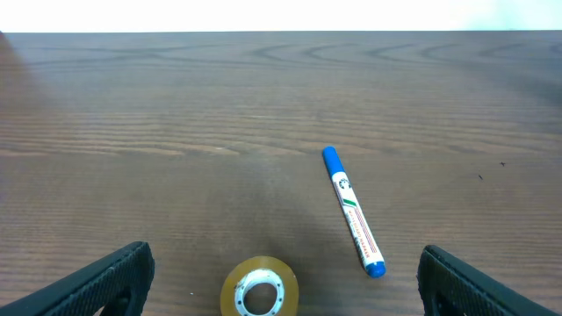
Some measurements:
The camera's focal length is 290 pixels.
Suppose the camera faces due south. Is the marker near (x=367, y=249) on the east or west side of the tape roll near (x=262, y=269)?
west
Explaining to a person looking back at the camera: is the tape roll near (x=262, y=269) on their right or left relative to the marker near (x=367, y=249)?
right
